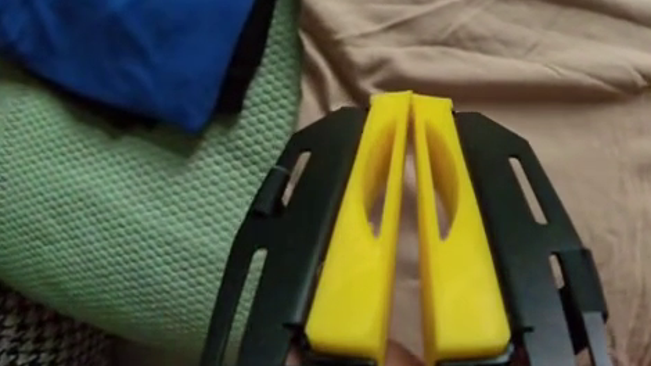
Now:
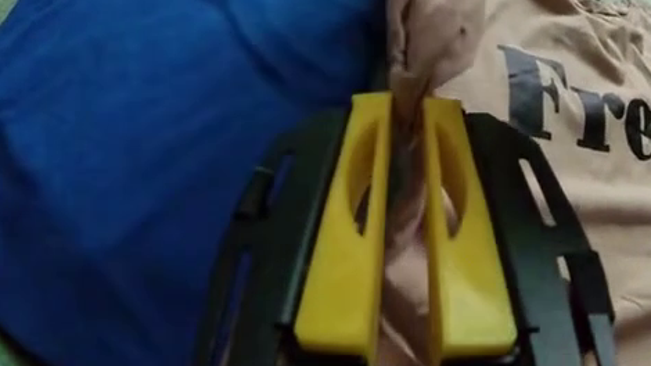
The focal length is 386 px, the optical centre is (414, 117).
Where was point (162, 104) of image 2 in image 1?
out of view
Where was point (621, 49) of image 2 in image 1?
out of view
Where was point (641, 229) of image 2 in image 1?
[580, 12]
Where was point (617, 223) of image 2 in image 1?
[549, 1]
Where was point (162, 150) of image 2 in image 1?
out of view
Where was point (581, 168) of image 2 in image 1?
out of view
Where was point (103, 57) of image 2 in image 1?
out of view
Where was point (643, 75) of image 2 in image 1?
out of view
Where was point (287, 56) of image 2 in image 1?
out of view
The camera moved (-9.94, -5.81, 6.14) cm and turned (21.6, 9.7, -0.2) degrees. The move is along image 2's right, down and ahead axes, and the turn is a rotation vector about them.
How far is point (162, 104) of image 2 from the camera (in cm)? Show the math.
In image 1: out of view, so can't triangulate
Depth ≈ 18.1 cm
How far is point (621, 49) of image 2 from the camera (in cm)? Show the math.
In image 1: out of view, so can't triangulate
Depth ≈ 40.2 cm
